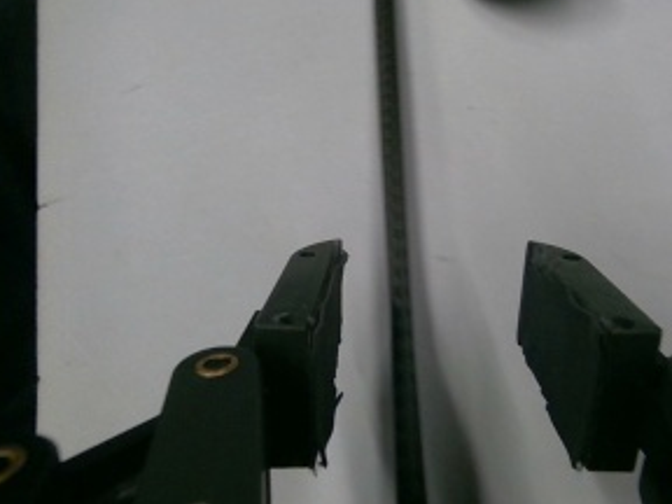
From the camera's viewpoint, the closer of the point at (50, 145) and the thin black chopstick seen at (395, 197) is the thin black chopstick seen at (395, 197).
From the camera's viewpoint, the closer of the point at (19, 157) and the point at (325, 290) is the point at (325, 290).
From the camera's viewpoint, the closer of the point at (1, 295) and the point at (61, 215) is the point at (61, 215).
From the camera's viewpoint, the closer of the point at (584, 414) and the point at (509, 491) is the point at (584, 414).
